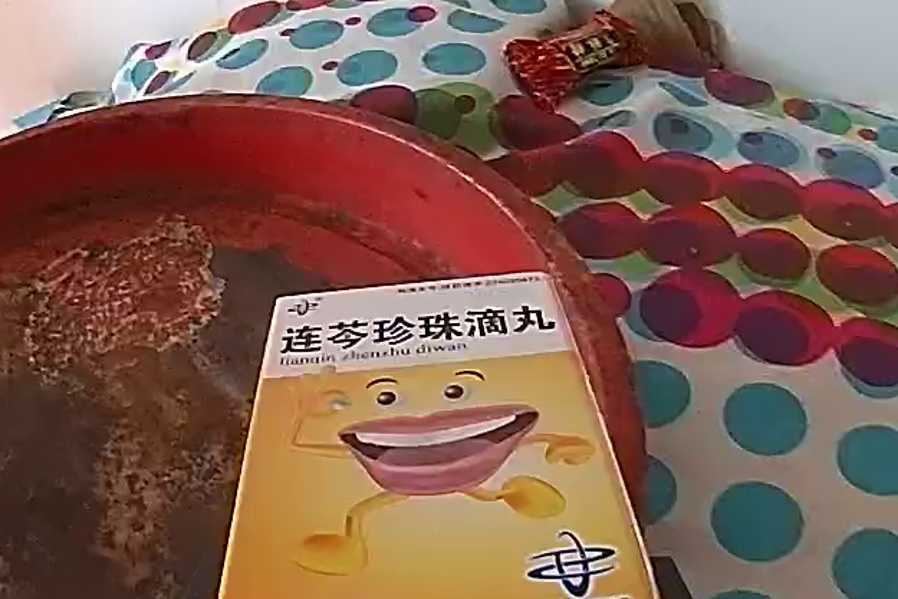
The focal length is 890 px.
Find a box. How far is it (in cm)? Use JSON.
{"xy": [437, 596], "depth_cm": 9.7}
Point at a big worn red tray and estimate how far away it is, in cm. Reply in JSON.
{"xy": [53, 312], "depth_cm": 29.6}
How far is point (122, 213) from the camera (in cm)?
32.8
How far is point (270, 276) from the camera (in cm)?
29.5
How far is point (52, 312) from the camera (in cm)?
29.6
